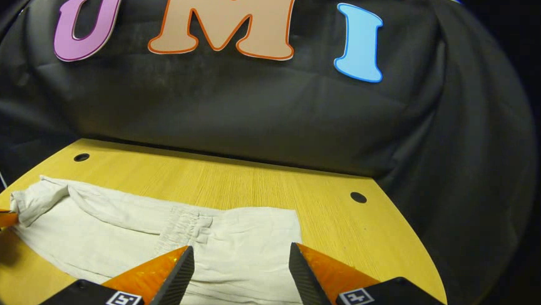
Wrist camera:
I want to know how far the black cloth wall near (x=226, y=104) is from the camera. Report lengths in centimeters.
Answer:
51.3 cm.
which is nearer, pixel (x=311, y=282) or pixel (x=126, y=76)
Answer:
Pixel (x=311, y=282).
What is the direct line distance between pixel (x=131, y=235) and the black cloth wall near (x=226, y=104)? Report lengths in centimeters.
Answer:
41.7 cm.
